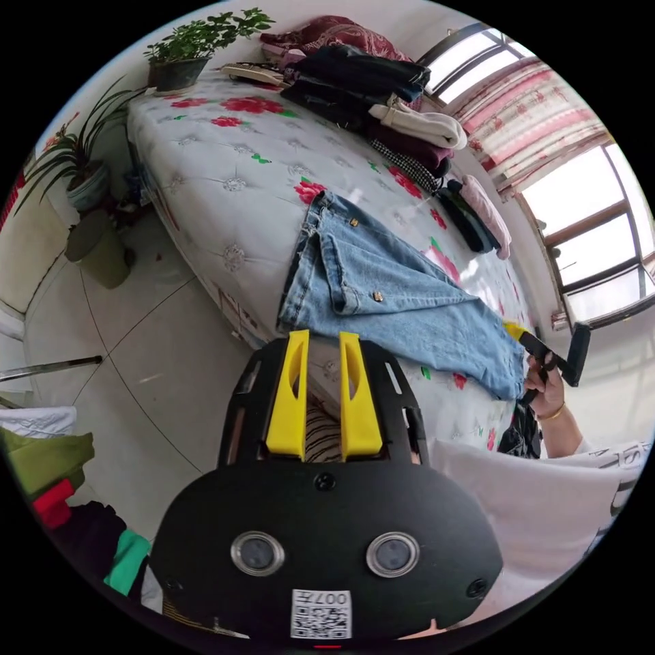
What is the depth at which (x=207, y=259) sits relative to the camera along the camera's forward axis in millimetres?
232

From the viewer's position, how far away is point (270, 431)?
6.5cm

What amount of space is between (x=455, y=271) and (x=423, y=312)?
25.4 centimetres

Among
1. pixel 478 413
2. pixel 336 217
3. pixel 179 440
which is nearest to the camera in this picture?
pixel 336 217

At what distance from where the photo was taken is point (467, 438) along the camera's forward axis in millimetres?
312

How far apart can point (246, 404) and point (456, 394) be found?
38.0 cm

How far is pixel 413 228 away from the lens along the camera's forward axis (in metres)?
0.383

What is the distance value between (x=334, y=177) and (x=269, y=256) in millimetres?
247

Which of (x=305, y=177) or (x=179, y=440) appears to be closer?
(x=305, y=177)

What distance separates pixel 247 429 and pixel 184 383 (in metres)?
0.920

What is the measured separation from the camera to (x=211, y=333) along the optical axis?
80.5 cm

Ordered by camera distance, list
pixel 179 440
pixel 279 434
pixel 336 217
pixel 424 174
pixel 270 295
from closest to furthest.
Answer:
1. pixel 279 434
2. pixel 270 295
3. pixel 336 217
4. pixel 424 174
5. pixel 179 440

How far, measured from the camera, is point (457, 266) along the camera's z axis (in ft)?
1.478

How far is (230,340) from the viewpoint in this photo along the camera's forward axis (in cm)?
84.0

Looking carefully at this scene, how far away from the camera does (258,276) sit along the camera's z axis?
209 mm

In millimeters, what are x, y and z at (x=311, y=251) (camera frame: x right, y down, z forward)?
(-23, -101, 226)

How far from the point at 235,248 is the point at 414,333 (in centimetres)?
27.3

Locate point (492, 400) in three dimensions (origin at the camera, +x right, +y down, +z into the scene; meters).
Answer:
(0.458, 0.193, 0.404)

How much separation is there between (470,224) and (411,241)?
0.412 meters

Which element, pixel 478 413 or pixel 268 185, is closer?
pixel 268 185

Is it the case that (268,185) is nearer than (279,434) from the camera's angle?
No

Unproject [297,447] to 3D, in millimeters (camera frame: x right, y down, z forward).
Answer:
(-12, 40, 60)

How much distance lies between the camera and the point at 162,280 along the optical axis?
72.2 centimetres
